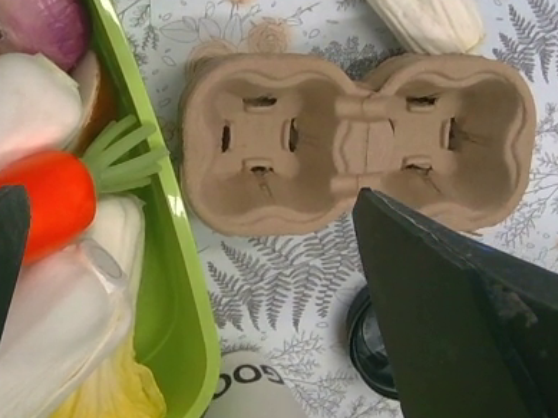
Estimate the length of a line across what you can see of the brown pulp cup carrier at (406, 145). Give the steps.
Actual span ≈ 21.2 cm
Opposite edges: (182, 145), (532, 145)
Span in the image = 532 - 182 = 350 px
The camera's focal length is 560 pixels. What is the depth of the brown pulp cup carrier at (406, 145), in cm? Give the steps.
Depth = focal length * actual span / span in the image = 560 * 21.2 / 350 = 33.9 cm
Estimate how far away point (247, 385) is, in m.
0.392
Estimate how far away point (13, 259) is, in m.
0.140
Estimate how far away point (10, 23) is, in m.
0.290
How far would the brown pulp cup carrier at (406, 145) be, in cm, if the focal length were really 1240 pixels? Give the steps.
Depth = focal length * actual span / span in the image = 1240 * 21.2 / 350 = 75.1 cm
